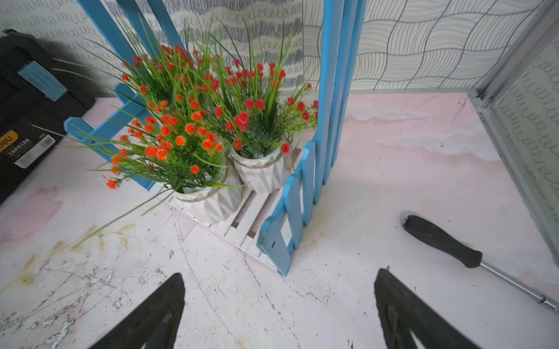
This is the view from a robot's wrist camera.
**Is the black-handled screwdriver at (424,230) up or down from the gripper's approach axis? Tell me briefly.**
It's down in the gripper's frame.

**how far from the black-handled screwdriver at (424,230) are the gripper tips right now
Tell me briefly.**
26.2 cm, roughly.

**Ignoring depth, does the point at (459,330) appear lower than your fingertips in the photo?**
Yes.

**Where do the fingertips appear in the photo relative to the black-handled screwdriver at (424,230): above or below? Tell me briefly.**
In the photo, the fingertips are below the black-handled screwdriver at (424,230).

